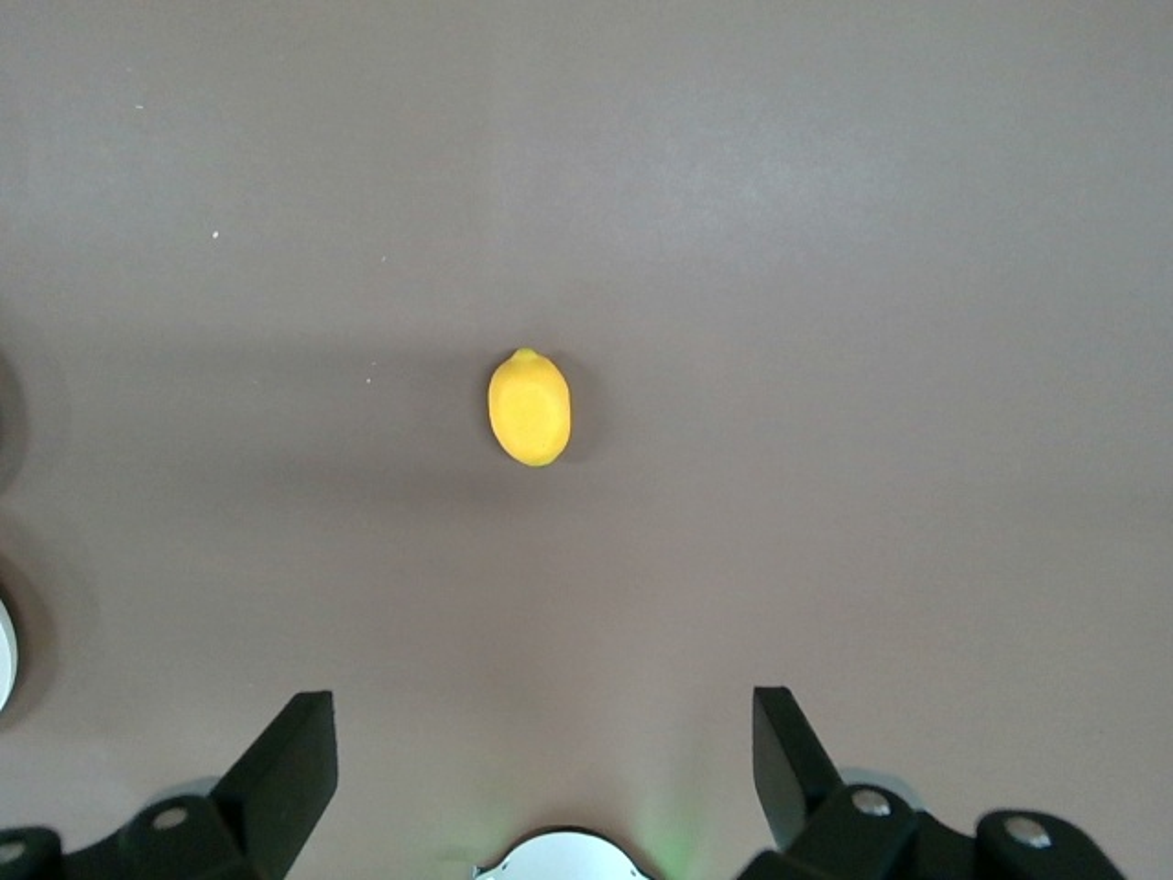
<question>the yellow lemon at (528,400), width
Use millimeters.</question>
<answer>approx. 61 millimetres</answer>
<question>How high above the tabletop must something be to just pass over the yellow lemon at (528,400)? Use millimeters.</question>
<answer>approx. 52 millimetres</answer>
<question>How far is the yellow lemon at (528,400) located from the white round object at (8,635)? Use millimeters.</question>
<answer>approx. 516 millimetres</answer>
